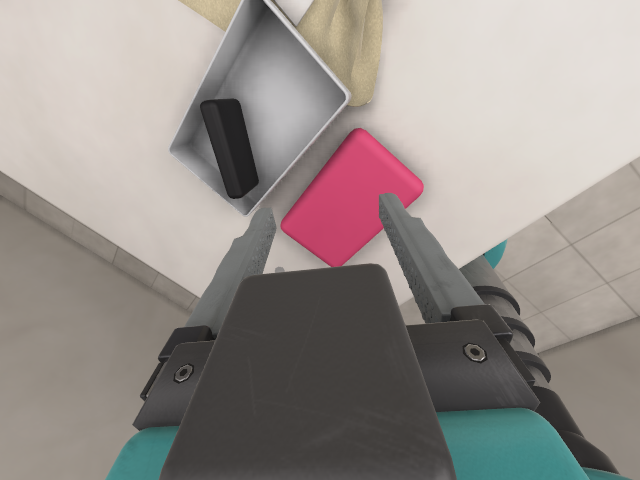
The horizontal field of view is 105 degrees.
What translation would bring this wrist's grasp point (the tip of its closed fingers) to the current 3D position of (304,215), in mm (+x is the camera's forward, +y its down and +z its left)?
(208, -18, 28)

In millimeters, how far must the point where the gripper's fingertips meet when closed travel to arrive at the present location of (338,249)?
233

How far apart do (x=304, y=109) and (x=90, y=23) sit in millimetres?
300

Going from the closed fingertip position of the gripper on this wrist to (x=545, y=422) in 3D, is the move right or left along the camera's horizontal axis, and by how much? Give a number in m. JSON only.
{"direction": "right", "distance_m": 0.035}

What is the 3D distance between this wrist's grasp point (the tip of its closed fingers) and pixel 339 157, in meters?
0.182

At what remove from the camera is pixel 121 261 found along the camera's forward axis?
170.4cm

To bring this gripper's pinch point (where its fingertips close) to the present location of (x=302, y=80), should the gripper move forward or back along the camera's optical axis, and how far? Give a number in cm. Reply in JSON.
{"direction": "forward", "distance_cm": 14.0}

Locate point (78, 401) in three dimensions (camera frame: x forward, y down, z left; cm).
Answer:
(123.8, 81.7, 122.1)

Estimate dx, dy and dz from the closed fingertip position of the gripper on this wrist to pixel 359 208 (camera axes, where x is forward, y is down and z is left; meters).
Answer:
(0.187, -0.026, -0.053)

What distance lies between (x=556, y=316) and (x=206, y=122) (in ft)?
5.991

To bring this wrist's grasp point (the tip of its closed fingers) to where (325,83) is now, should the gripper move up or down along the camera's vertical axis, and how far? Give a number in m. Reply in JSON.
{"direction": "up", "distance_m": 0.175}

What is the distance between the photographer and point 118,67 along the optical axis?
1.120ft

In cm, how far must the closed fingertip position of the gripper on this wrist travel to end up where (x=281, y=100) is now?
23.3

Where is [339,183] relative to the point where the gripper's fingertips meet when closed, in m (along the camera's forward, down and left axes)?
(0.173, -0.059, -0.023)

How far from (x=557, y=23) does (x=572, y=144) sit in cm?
13.2

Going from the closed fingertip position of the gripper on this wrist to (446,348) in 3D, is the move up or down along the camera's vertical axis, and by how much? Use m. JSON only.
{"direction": "down", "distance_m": 0.044}

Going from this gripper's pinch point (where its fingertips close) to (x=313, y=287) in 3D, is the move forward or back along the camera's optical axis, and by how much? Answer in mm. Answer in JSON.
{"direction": "back", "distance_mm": 121}

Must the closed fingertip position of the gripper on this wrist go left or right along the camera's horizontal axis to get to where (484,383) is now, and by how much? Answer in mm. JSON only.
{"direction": "right", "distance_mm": 29}

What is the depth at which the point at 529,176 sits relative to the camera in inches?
12.67

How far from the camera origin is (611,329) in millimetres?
1281
